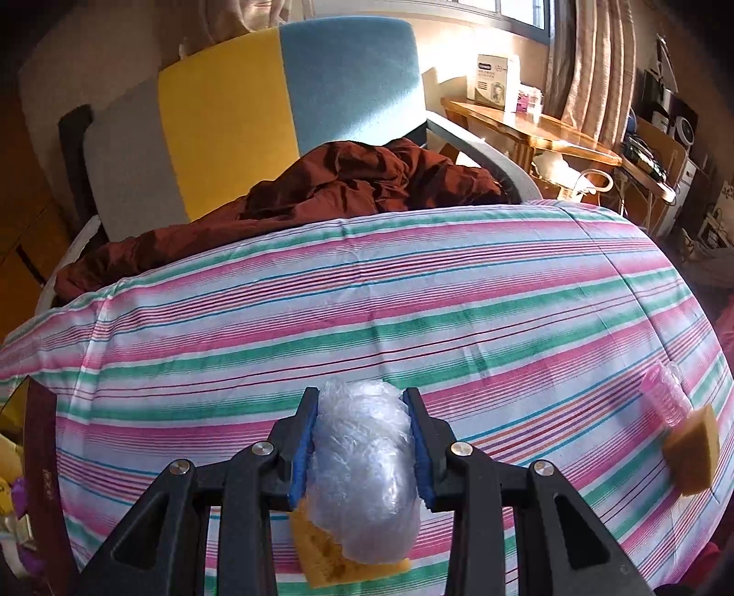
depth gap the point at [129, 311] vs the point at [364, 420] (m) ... 0.167
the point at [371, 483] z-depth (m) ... 0.073
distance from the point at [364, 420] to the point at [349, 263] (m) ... 0.203
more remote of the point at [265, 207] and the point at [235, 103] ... point at [235, 103]
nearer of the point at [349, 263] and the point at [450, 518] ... point at [450, 518]
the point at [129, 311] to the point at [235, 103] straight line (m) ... 0.636
